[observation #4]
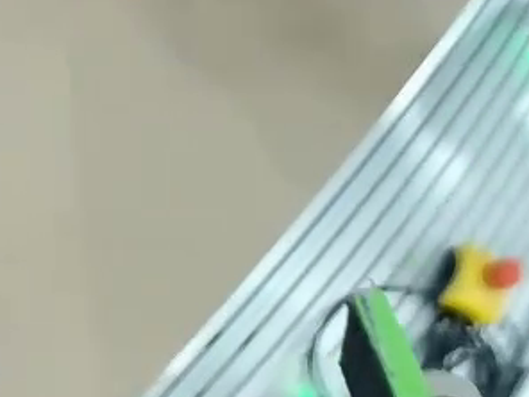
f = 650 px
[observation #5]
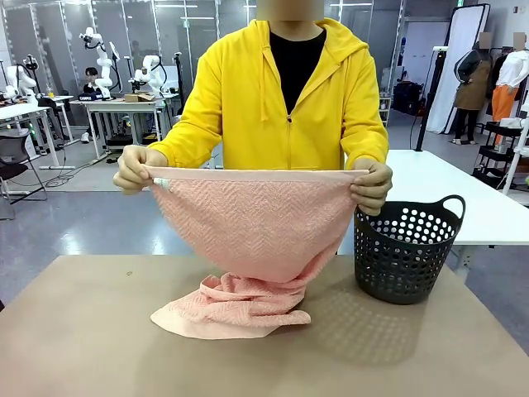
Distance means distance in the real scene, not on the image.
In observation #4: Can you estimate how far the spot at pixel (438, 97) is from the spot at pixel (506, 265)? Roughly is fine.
246 millimetres.
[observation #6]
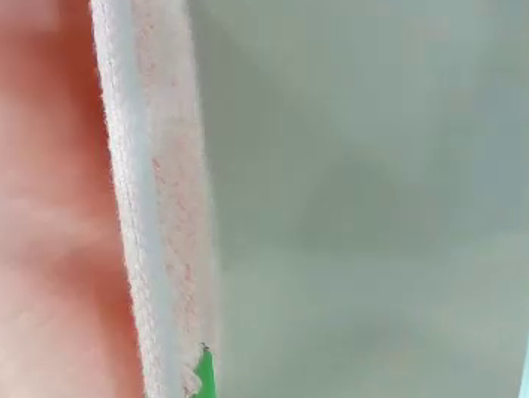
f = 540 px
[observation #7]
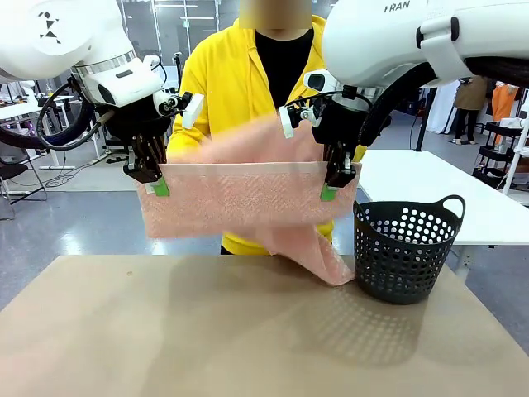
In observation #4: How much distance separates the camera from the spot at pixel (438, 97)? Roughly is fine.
848 millimetres.
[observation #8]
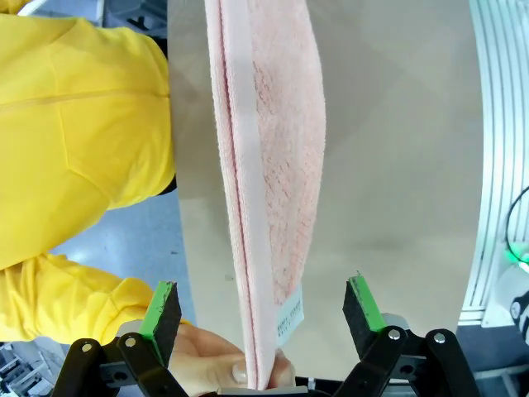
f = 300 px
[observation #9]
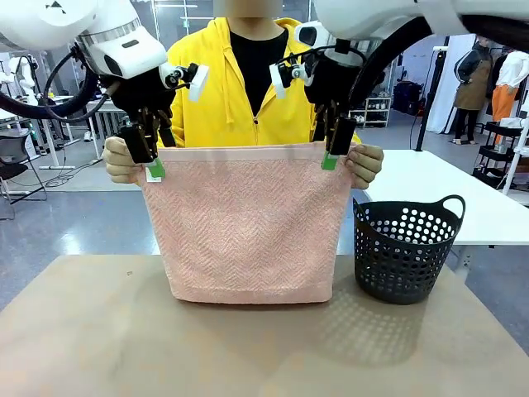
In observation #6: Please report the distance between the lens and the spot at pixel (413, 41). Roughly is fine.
461 millimetres.
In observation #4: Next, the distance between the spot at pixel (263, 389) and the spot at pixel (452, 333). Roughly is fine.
247 millimetres.
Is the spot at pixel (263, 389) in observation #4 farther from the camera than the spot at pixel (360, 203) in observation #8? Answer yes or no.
Yes.
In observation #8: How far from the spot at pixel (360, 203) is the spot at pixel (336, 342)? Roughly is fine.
312 millimetres.
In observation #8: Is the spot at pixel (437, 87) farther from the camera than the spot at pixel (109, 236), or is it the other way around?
The spot at pixel (109, 236).
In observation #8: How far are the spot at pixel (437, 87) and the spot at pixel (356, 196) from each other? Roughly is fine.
243 millimetres.
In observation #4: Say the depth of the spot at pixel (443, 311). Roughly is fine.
799 millimetres.
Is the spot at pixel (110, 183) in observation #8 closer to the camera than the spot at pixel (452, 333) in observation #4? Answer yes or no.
Yes.
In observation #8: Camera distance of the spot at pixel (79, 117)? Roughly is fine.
404 millimetres.
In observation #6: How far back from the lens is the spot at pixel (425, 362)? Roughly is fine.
502 millimetres.
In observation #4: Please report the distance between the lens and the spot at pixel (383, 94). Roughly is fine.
649 millimetres.
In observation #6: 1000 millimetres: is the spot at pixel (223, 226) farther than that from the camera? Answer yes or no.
No.
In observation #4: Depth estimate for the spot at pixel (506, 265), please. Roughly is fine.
738 millimetres.
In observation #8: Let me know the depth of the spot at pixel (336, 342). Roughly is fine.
589 millimetres.
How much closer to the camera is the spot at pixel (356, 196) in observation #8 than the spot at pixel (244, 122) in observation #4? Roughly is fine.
83 millimetres.
